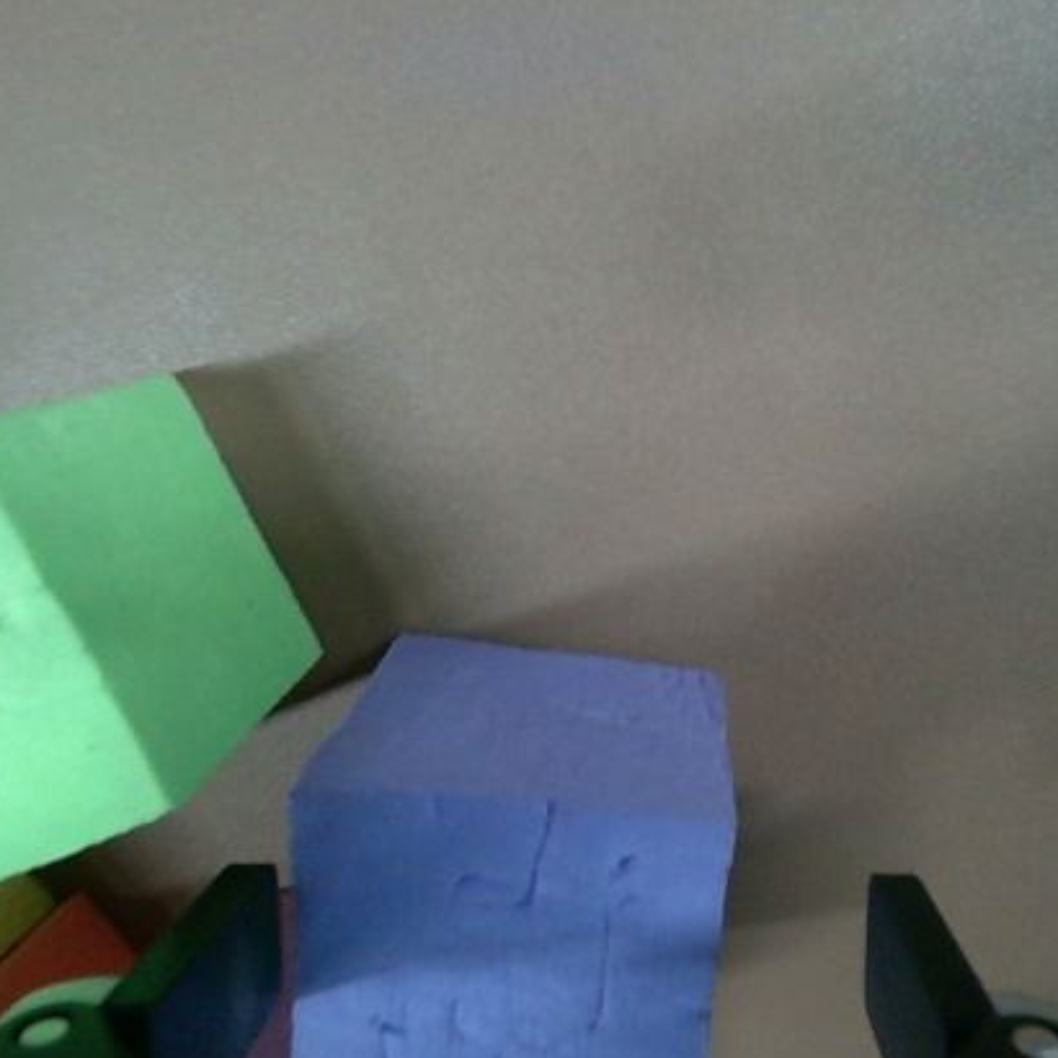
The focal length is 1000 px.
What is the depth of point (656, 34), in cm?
16.3
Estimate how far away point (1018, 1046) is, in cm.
10.4
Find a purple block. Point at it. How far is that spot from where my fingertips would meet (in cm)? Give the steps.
Where the fingertips would meet: pixel (574, 923), depth ≈ 16.4 cm
Purple block: pixel (514, 925), depth ≈ 13.9 cm
Ahead = object depth − fingertip depth = 13.9 − 16.4 = -2.5 cm
Right of the fingertips ≈ -0.7 cm
Down from the fingertips ≈ -0.9 cm
Straight-line distance = √(ahead² + right² + down²) = √((-2.5)² + (-0.7)² + (-0.9)²) = 2.7 cm
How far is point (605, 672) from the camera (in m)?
0.183
